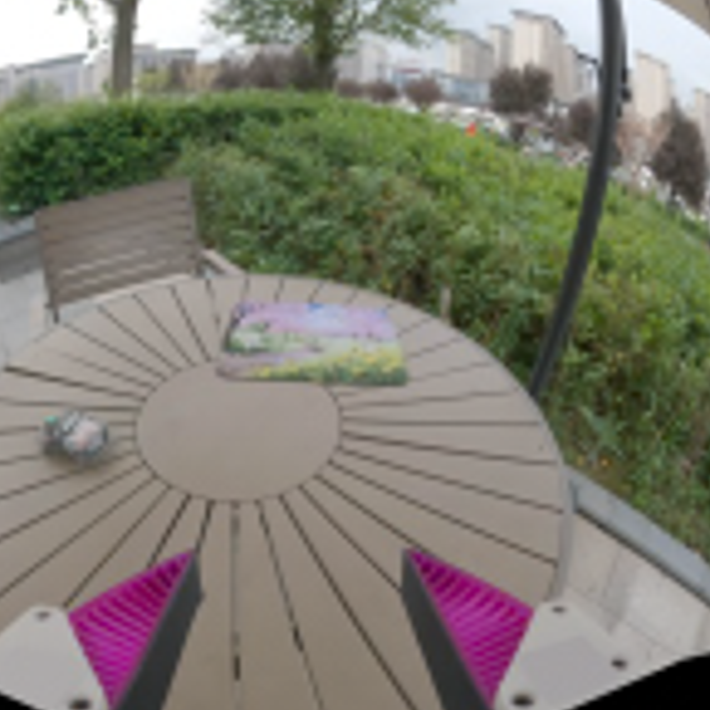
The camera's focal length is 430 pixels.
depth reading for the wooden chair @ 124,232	4 ft.
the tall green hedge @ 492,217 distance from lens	6 ft.
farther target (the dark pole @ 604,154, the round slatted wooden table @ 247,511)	The dark pole.
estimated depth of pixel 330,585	1 ft.
